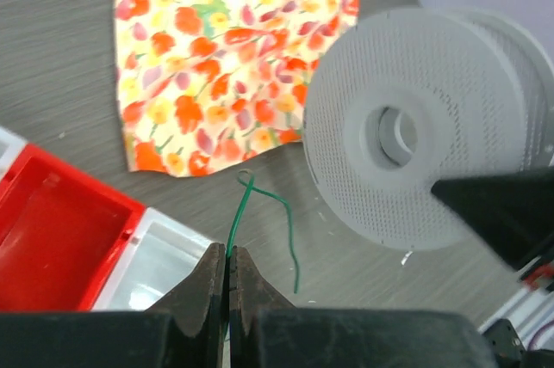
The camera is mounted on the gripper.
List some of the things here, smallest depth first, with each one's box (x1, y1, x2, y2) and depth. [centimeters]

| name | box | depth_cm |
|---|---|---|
| white plastic bin | [93, 208, 212, 310] | 43.1 |
| floral cloth | [115, 0, 358, 176] | 44.7 |

